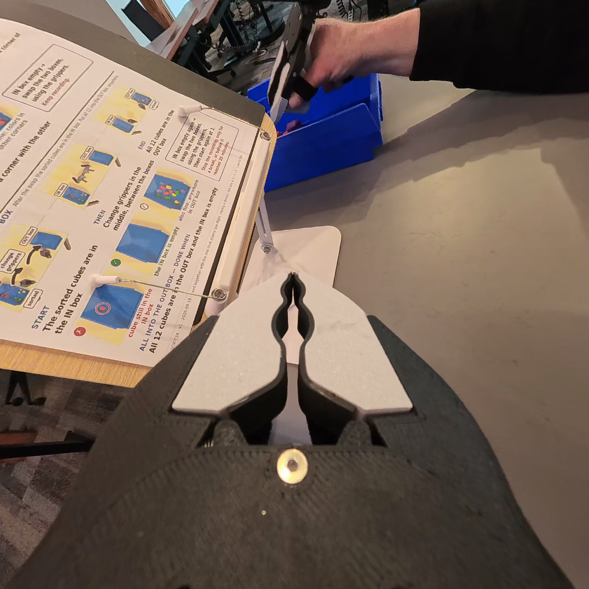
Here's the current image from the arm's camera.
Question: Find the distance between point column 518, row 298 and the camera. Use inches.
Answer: 10.2 inches

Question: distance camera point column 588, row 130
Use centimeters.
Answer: 29.6 centimeters

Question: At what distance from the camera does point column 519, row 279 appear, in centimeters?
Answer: 26.6 centimeters

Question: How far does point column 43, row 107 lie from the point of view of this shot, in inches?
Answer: 8.5 inches

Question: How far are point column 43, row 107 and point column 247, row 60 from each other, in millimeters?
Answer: 4194 millimeters

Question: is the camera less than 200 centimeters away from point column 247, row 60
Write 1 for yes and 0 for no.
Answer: 0

